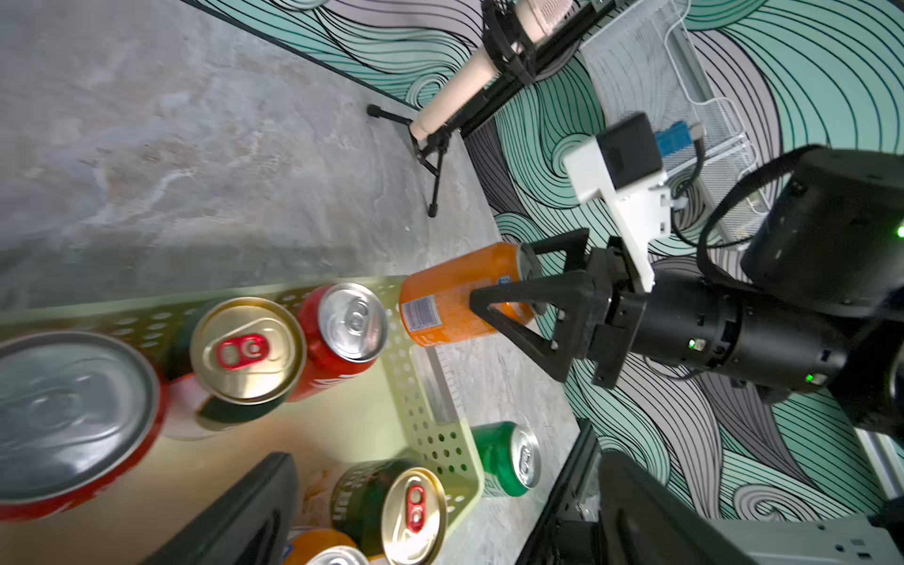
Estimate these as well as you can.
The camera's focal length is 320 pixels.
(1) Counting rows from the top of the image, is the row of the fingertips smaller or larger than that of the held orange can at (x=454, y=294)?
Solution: larger
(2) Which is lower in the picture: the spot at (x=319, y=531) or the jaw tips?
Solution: the spot at (x=319, y=531)
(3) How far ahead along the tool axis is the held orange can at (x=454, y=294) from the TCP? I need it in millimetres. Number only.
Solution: 159
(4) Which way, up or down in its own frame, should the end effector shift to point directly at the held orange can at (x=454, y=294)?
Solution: down
